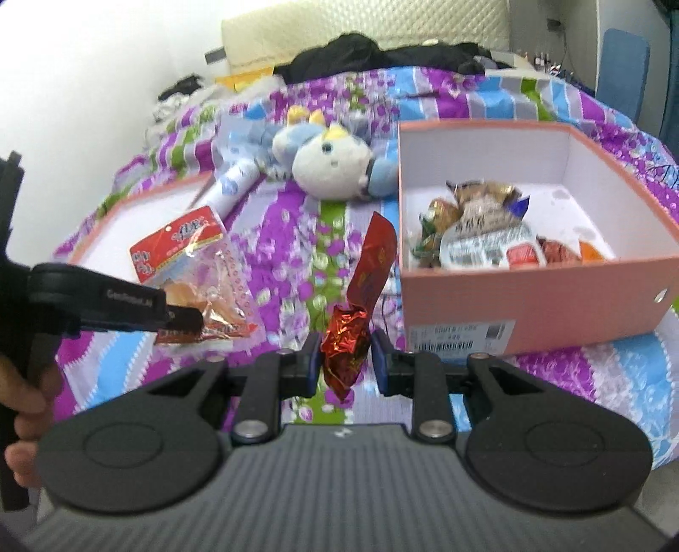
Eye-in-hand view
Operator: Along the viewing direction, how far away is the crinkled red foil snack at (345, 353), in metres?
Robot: Approximately 0.127 metres
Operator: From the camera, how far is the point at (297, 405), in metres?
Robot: Approximately 0.266 metres
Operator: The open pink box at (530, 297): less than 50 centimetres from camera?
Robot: Yes
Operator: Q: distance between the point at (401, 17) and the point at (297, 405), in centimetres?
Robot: Approximately 201.4 centimetres
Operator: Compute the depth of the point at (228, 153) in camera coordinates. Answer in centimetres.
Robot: Approximately 61.1 centimetres
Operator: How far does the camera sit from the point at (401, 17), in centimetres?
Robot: Approximately 143.7 centimetres
